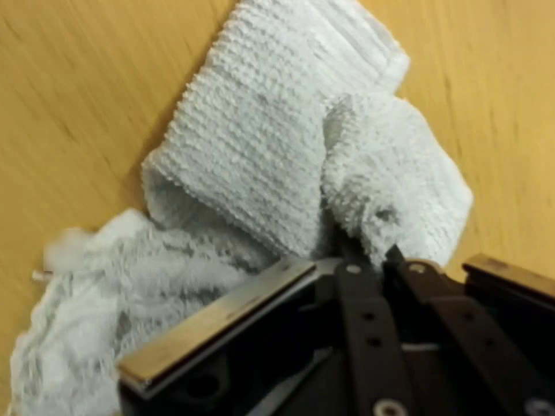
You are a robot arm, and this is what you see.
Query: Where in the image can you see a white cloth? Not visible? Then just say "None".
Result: column 268, row 126
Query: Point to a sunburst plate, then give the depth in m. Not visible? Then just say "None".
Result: None
